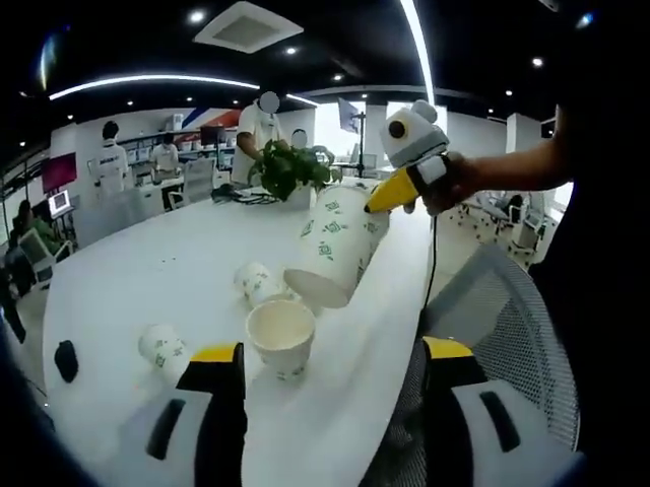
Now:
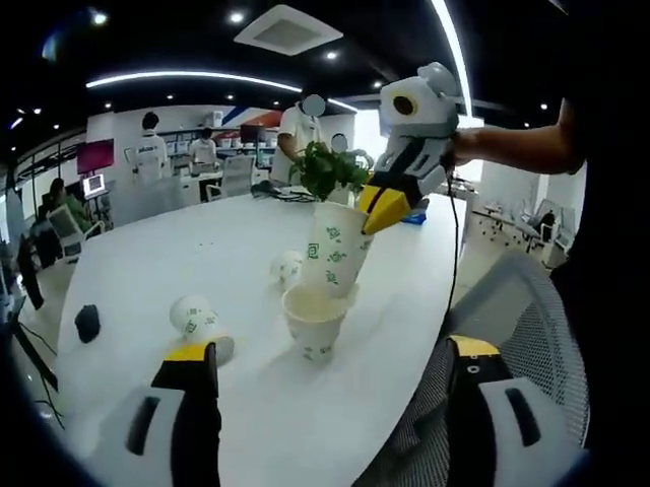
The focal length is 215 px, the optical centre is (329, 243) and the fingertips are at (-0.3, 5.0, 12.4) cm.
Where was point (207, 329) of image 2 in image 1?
[176, 361]
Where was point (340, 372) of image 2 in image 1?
[317, 390]
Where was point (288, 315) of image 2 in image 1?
[253, 341]
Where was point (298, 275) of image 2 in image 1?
[262, 290]
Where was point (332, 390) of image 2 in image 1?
[311, 409]
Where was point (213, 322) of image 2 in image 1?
[181, 353]
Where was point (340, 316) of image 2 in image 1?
[309, 337]
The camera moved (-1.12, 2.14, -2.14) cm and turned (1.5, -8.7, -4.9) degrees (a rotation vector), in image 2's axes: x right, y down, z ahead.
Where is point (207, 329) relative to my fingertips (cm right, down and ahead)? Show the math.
In image 1: (176, 361)
Lens distortion: too large to triangulate
Estimated depth ≈ 21.4 cm
Right of the camera ≈ -14.6 cm
Down from the camera ≈ 10.3 cm
From the fingertips = (right, down, depth) - fingertips = (-14.6, 10.3, 21.4) - (-0.3, 5.0, 12.4) = (-14.3, 5.3, 9.0) cm
Would the fingertips close on that exact spot? no
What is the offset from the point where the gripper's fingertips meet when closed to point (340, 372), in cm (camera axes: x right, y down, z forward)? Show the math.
In image 1: (317, 390)
Lens distortion: too large to triangulate
Estimated depth ≈ 23.5 cm
Right of the camera ≈ 1.4 cm
Down from the camera ≈ 16.3 cm
From the fingertips = (right, down, depth) - fingertips = (1.4, 16.3, 23.5) - (-0.3, 5.0, 12.4) = (1.7, 11.3, 11.1) cm
Would the fingertips close on that exact spot? no
